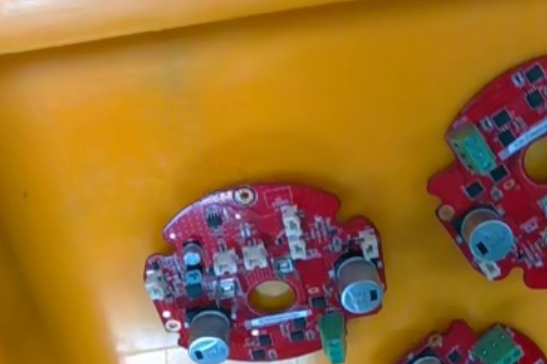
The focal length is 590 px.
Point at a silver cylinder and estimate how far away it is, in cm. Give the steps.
Pixel: (207, 334)
Opposite edges: (190, 337), (228, 337)
Apparent span = 228 - 190 = 38 px
True span ≈ 1.5 cm
Depth = focal length × true span / apparent span = 590 × 1.5 / 38 = 23.3 cm
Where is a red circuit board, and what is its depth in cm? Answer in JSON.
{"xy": [514, 109], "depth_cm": 21.3}
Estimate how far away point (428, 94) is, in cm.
21.2
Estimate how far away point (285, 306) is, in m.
0.241
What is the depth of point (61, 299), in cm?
23.7
